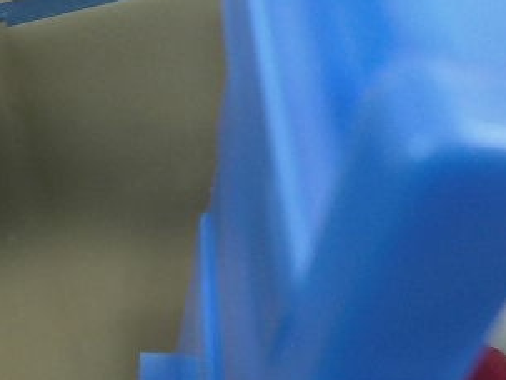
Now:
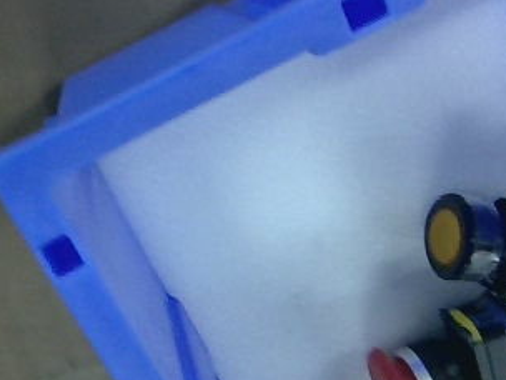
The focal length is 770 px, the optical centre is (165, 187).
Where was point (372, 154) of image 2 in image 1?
out of view
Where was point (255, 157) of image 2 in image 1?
out of view
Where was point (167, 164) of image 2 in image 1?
out of view
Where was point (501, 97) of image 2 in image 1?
out of view
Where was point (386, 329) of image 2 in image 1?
out of view
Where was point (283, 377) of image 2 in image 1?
out of view
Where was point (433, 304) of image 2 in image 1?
out of view
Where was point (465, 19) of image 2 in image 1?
out of view
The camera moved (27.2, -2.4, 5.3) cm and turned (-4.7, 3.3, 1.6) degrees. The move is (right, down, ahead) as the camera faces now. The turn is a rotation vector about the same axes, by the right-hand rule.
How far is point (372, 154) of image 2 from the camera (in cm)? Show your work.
Same point in image 1: out of view, so can't triangulate
Depth by eye: about 33.1 cm
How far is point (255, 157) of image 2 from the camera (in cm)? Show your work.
Same point in image 1: out of view, so can't triangulate
Depth by eye: about 32.5 cm
